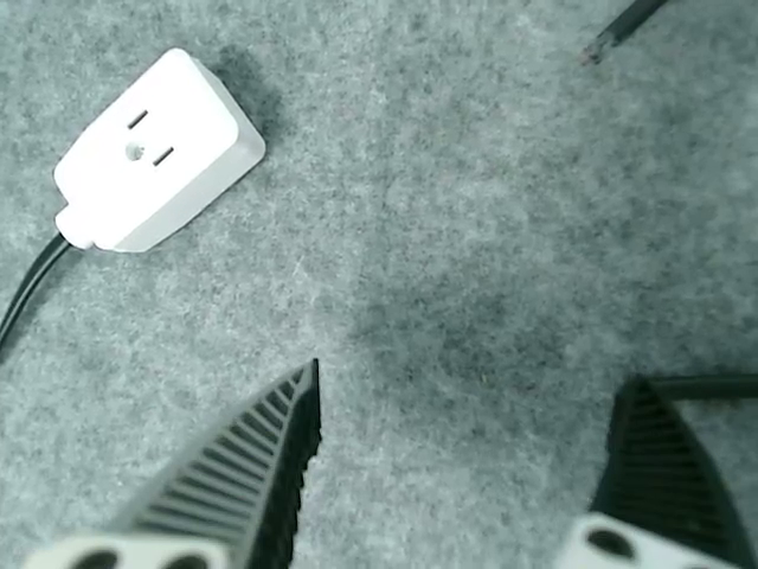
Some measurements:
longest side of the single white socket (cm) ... 4.8
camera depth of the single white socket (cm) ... 10.8
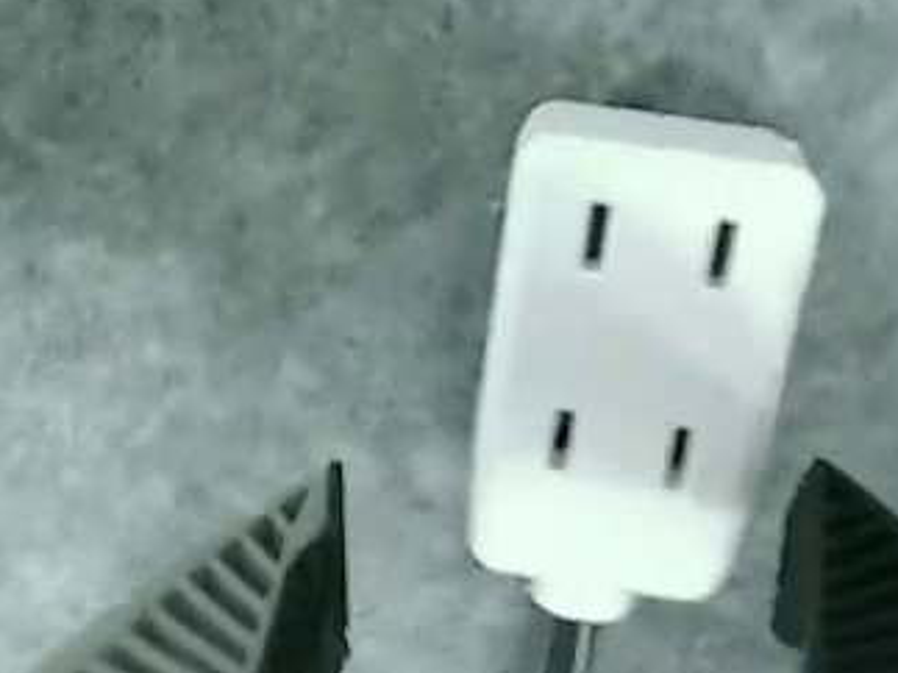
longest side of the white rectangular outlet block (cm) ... 5.4
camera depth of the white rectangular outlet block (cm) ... 12.0
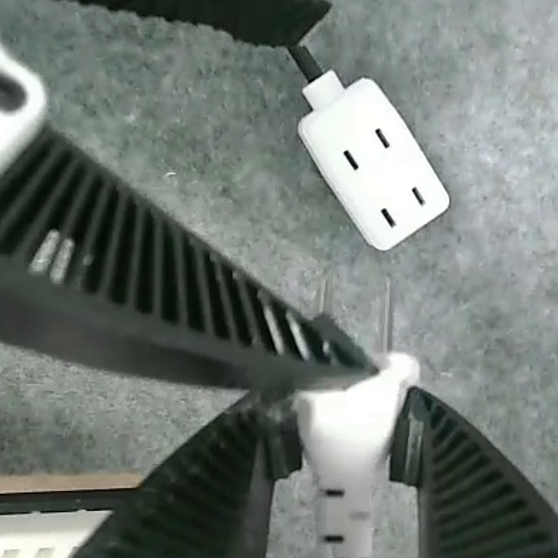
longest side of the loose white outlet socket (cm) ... 6.1
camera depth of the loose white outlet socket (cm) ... 21.7
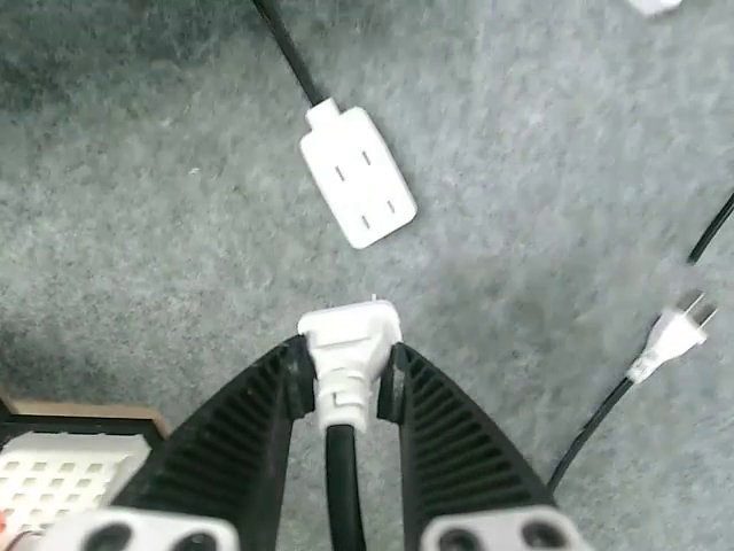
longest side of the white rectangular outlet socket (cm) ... 6.2
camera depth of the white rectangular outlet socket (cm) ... 21.7
